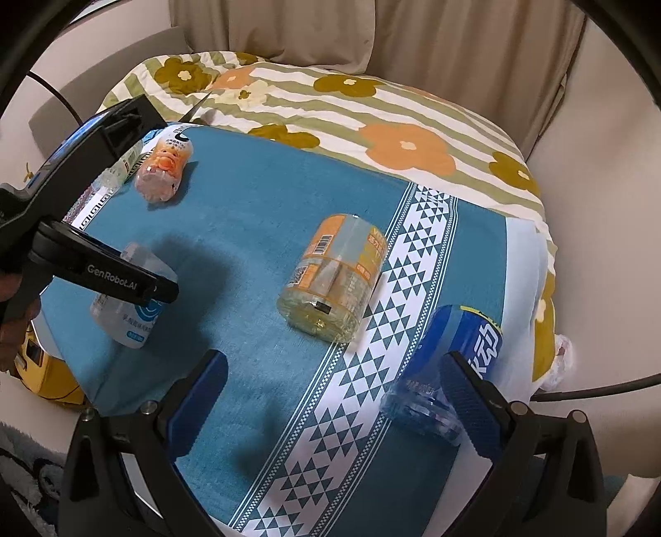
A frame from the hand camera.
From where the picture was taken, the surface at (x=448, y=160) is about 61.5 cm away.
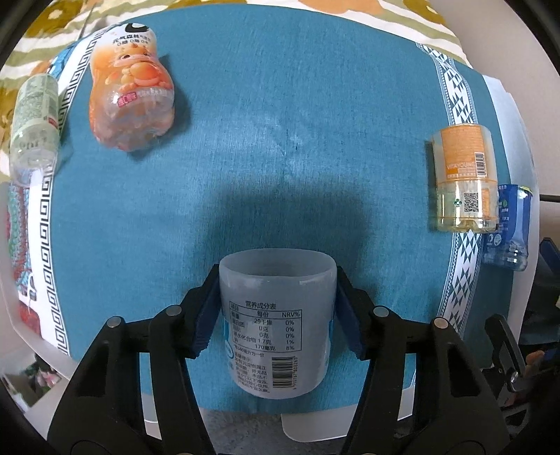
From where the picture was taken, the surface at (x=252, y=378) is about 7.9 cm away.
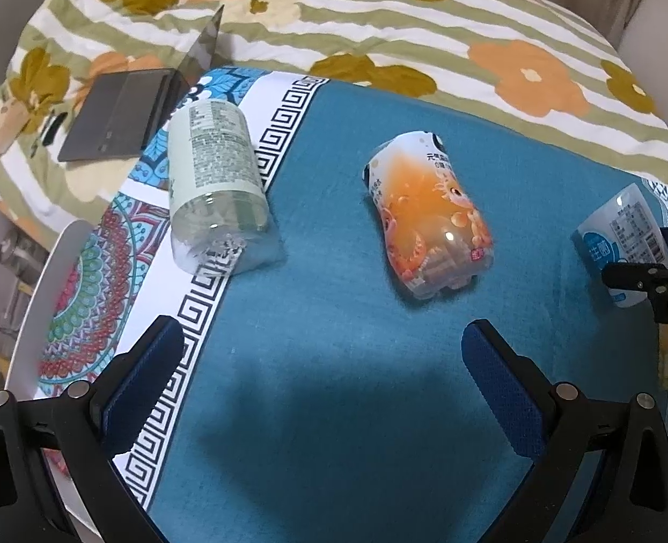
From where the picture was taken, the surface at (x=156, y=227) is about 22.7 cm away.
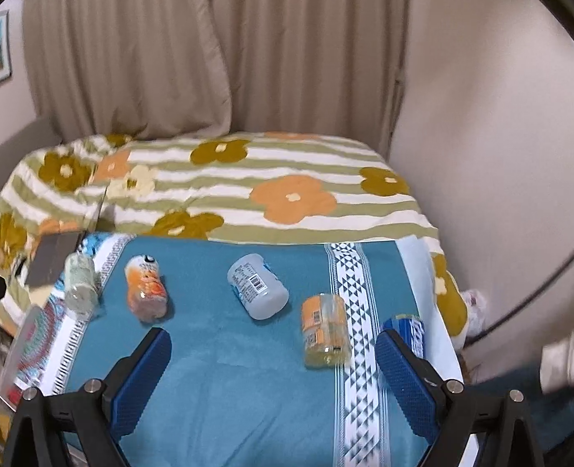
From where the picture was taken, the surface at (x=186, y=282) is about 38.8 cm away.
